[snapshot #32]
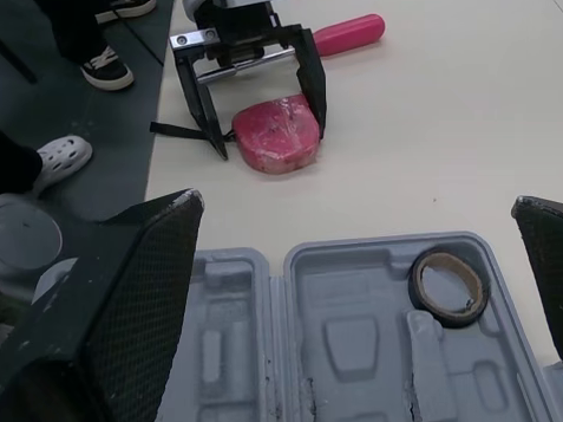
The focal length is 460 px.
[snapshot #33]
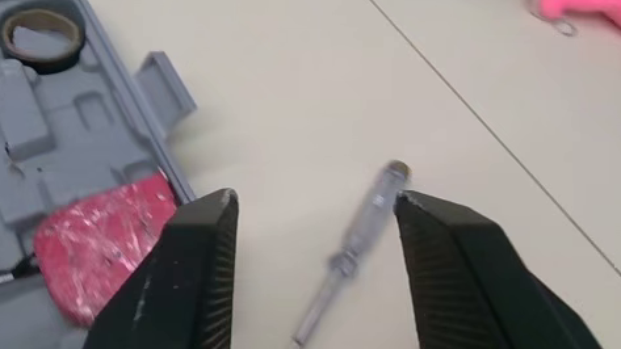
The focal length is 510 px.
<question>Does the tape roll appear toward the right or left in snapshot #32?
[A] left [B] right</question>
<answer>B</answer>
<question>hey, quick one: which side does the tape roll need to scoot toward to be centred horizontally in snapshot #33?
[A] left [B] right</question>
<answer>B</answer>
